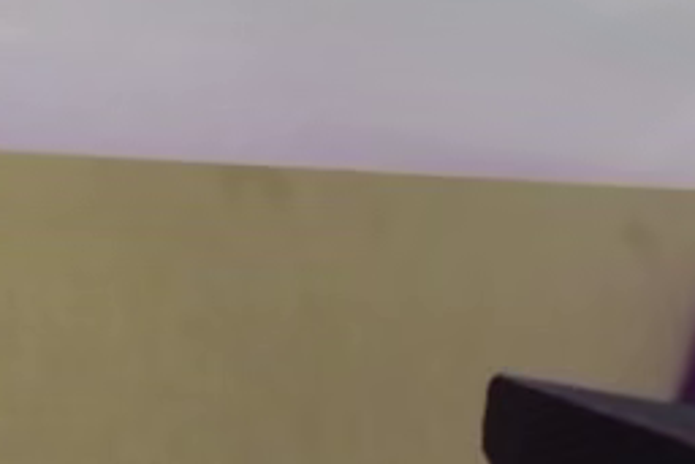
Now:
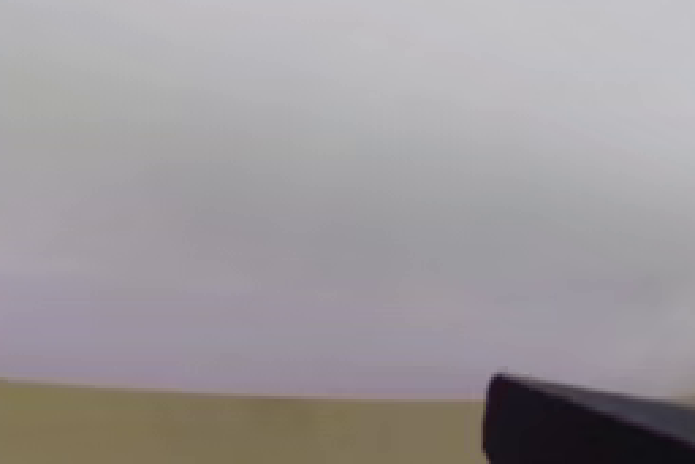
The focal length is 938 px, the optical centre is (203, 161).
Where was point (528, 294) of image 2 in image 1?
[545, 66]
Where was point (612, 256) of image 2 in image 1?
[639, 26]
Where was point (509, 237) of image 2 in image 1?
out of view
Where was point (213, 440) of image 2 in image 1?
[167, 215]
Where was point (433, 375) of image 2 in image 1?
[441, 159]
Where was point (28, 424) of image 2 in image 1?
out of view
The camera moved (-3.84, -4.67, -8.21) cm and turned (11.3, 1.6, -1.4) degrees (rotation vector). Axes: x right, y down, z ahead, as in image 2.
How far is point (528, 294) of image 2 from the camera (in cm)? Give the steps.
Same point in image 1: (545, 66)
Lens distortion: too large to triangulate
Depth ~ 79.9 cm
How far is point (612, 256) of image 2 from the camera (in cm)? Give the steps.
Same point in image 1: (639, 26)
Lens distortion: too large to triangulate
Depth ~ 77.6 cm
